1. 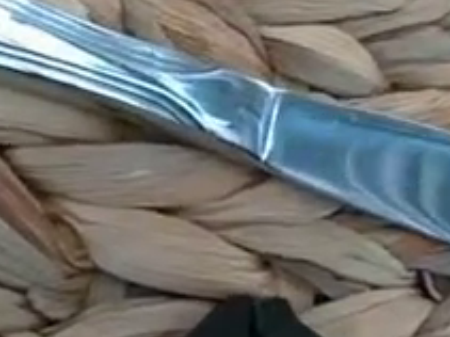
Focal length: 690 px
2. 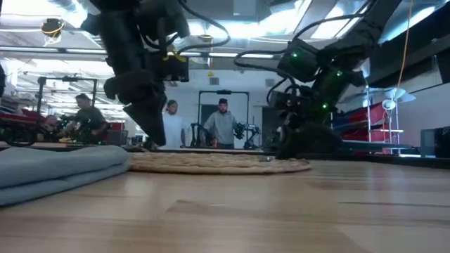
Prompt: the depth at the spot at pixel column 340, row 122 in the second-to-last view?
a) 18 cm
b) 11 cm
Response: b

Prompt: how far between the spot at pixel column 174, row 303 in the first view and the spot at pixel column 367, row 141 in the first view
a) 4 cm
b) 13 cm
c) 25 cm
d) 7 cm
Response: a

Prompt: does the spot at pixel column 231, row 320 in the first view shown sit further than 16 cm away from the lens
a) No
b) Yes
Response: a

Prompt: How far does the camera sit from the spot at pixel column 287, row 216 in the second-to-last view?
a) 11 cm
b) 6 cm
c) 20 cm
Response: a

